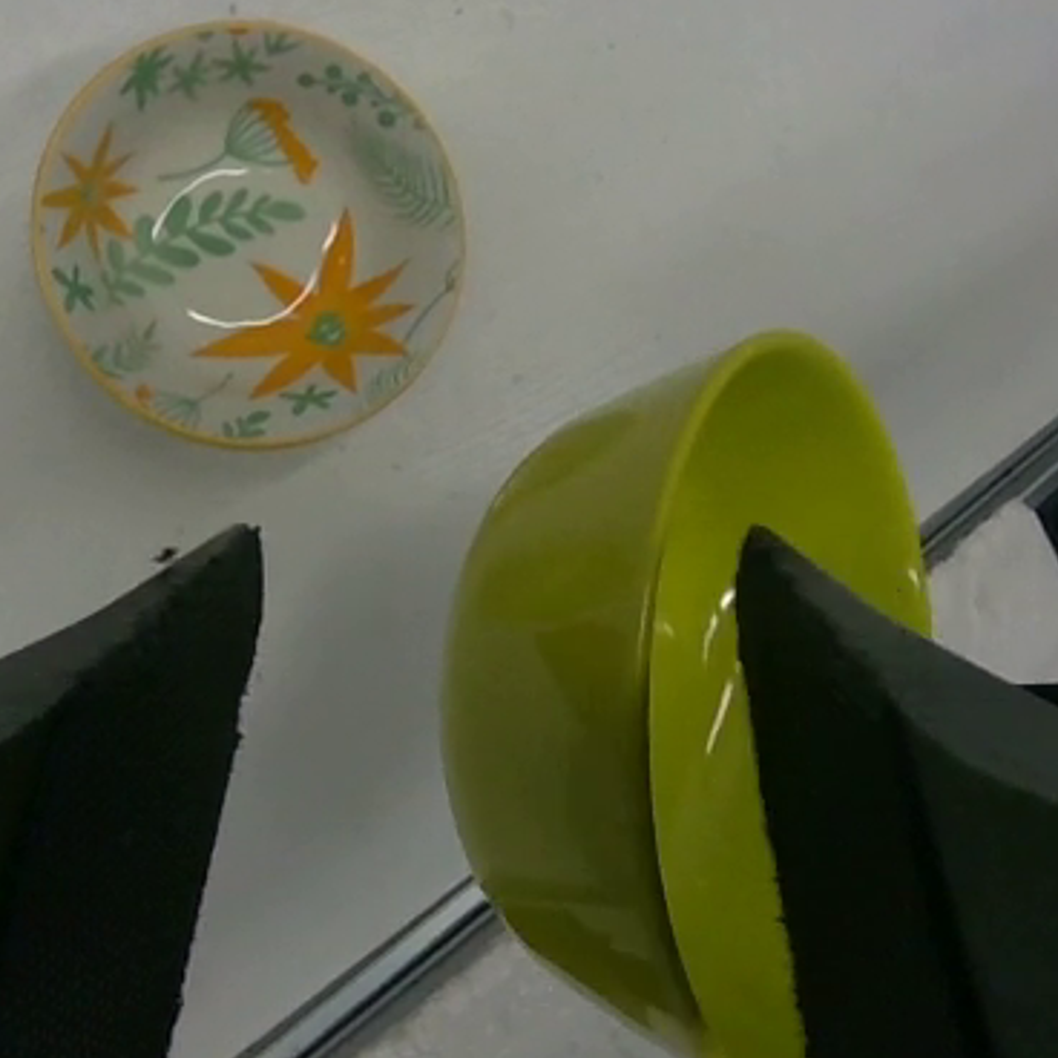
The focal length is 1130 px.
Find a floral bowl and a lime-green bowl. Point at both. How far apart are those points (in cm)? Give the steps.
Floral bowl: at (245, 199), depth ≈ 35.9 cm
Lime-green bowl: at (602, 783), depth ≈ 13.7 cm
Gap in the image plane ≈ 15.4 cm
Depth gap = 35.9 - 13.7 = 22.2 cm
Distance = √(gap in the image plane² + depth gap²) = √(15.4² + 22.2²) = 27.0 cm
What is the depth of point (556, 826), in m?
0.146
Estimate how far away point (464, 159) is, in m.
0.412
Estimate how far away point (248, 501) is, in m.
0.379
